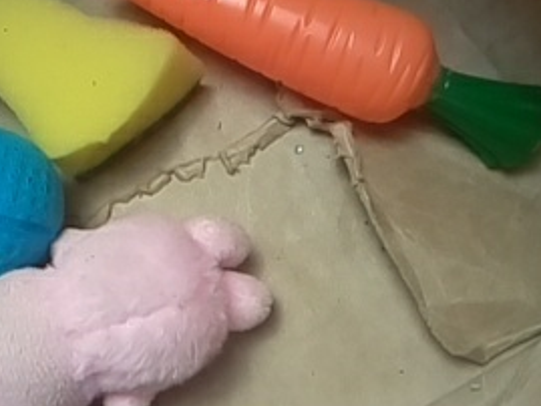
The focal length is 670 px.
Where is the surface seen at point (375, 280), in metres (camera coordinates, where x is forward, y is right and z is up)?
(0.187, 0.029, -0.021)

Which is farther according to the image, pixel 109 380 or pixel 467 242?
pixel 467 242

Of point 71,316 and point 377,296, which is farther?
point 377,296

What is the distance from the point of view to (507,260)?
0.187m

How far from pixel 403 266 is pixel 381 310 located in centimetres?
1.3

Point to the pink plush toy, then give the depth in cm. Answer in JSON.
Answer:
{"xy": [97, 336], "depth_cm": 14.3}

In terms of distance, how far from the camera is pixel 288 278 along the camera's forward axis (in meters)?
0.187

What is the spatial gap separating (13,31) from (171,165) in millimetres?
57

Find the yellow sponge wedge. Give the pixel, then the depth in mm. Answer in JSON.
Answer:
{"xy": [71, 69], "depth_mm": 169}

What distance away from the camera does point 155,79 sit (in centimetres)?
17.2

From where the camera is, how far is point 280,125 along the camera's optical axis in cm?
19.7

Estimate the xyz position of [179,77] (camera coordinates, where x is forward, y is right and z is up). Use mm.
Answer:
(180, -24, 34)

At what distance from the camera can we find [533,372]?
0.579 ft

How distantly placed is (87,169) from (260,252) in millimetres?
56

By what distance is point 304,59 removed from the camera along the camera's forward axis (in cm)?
17.7

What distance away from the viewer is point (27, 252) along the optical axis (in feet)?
0.508

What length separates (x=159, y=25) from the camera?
19.7 centimetres

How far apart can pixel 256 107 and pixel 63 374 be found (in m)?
0.096

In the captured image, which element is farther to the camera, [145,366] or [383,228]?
[383,228]
